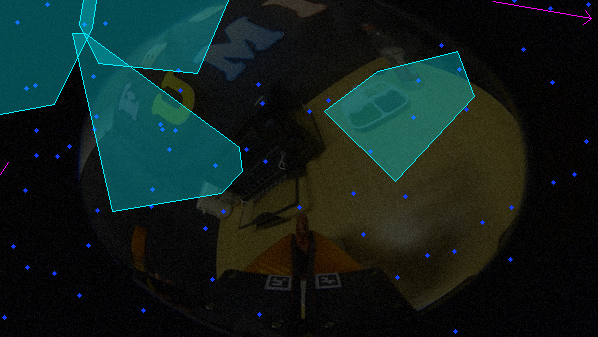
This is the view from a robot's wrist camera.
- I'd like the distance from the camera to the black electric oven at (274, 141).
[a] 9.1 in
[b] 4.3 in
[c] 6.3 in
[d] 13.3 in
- d
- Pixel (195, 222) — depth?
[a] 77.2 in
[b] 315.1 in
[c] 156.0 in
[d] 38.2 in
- d
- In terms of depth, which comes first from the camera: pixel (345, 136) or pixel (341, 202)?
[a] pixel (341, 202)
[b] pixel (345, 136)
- a
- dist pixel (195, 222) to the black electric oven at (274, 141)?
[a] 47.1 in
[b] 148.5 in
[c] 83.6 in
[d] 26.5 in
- a
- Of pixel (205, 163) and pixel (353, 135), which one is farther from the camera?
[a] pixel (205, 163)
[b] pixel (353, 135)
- a
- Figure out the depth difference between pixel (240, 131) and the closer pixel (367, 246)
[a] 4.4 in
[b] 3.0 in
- a
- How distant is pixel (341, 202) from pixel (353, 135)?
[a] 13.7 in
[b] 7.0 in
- b
